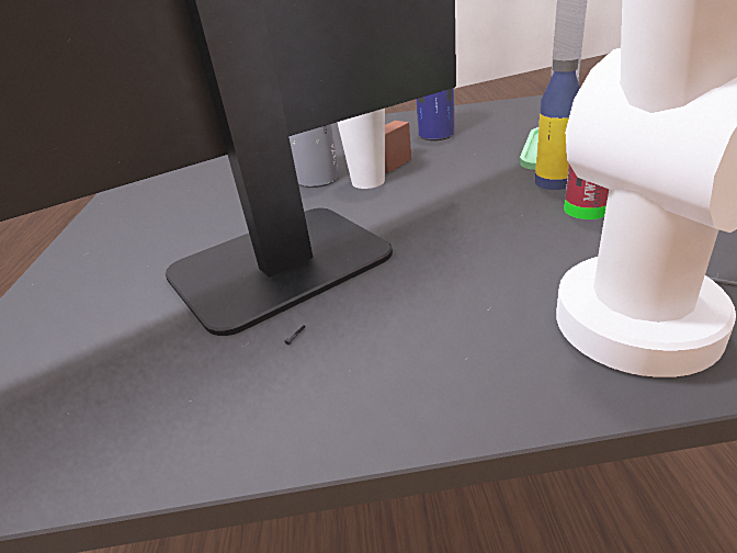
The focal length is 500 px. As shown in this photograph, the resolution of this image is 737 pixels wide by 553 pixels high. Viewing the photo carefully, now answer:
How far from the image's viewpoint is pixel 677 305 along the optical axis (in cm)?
36.7

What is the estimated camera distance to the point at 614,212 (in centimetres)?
36.2

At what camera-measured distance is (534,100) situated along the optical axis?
1032mm

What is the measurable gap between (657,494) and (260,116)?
3.247 ft

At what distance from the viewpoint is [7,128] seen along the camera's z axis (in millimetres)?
388

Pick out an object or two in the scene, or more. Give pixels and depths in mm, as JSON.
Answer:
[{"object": "box", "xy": [397, 145], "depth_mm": 777}, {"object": "cup", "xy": [364, 148], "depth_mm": 699}, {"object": "bottle", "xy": [556, 124], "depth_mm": 621}, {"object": "monitor", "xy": [157, 109], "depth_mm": 440}]

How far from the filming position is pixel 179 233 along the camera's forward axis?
0.679m

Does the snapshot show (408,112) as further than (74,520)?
Yes

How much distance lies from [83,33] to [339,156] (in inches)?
19.80

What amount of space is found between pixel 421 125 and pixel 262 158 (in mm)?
465

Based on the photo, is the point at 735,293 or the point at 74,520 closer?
the point at 74,520

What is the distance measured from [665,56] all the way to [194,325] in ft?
1.449

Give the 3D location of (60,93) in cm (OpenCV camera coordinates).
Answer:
(-23.4, -14.0, 39.8)

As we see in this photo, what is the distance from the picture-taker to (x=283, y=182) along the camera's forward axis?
0.507 m

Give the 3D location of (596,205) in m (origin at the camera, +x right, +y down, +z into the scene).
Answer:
(0.269, -0.084, 0.579)

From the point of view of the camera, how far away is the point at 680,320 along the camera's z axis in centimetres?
37.3

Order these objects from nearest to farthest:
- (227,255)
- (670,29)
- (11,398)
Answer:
(670,29), (11,398), (227,255)

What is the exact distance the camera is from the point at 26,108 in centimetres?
38.9
